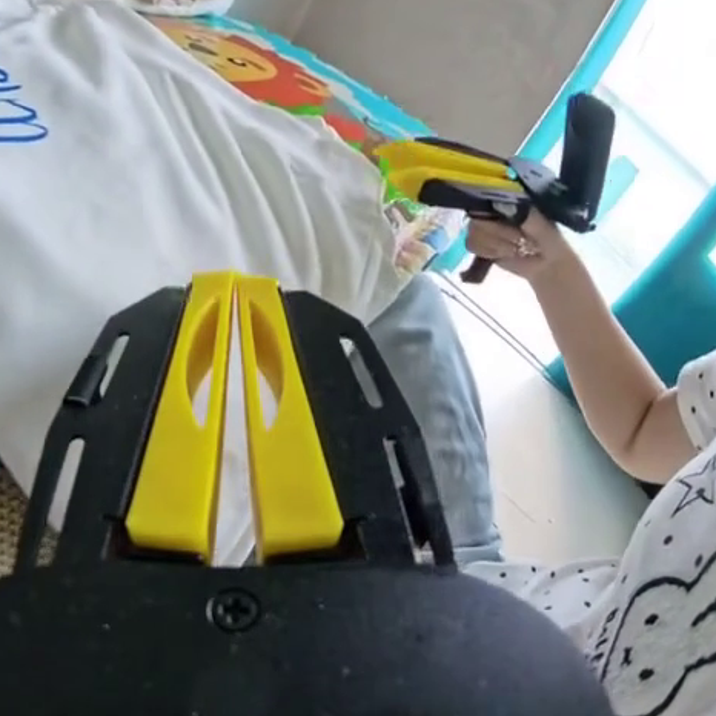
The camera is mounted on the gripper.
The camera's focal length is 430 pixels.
Question: Is it more than 20 cm from the camera to the spot at pixel [335, 430]? Answer in JSON.
Answer: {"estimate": false}

Question: Give the depth of the spot at pixel [489, 324] relative to the camera. (in centimetres) Round it. Answer in JSON.
Answer: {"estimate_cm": 234}

Question: How much distance lies between the spot at pixel [564, 417] and the spot at pixel [171, 509], point to point in centimetres? Round it. Answer in JSON.
Answer: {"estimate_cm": 241}

Question: What's the range from the camera to the spot at pixel [601, 66] in centimetres? Round it. Answer in JSON.
Answer: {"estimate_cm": 152}

